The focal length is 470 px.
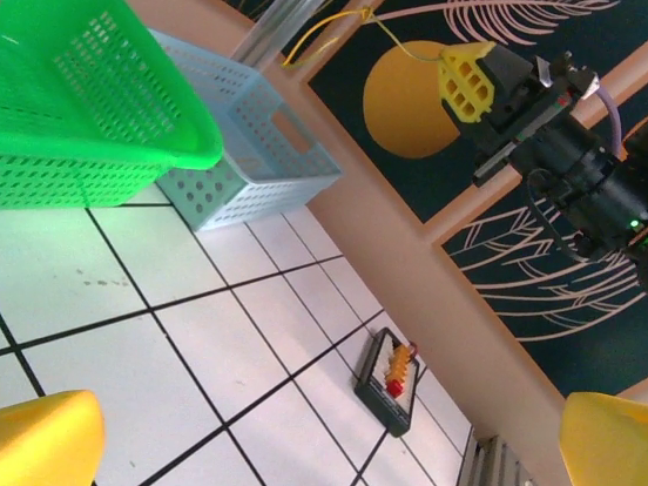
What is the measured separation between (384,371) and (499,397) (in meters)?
0.277

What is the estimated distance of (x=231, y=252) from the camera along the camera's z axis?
47.4 cm

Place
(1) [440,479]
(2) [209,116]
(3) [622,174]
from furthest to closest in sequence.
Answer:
(1) [440,479] > (2) [209,116] > (3) [622,174]

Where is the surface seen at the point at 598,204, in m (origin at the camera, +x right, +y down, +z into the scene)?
(0.202, -0.028, 0.341)

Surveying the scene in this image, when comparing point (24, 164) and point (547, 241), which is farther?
point (547, 241)

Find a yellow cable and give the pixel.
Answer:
(319, 24)

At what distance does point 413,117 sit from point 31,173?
0.567 metres

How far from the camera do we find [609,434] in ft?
0.262

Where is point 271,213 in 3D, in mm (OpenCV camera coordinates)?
(-66, -37, 585)

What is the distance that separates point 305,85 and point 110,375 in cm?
61.7

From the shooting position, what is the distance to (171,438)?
28.4cm

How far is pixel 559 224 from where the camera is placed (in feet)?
2.096

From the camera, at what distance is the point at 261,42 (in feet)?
2.563

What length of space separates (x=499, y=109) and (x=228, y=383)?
0.941ft

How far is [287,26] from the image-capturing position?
2.526ft

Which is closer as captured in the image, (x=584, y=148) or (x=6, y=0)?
(x=584, y=148)

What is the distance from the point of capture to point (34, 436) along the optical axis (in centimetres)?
7.3

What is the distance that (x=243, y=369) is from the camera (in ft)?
1.227
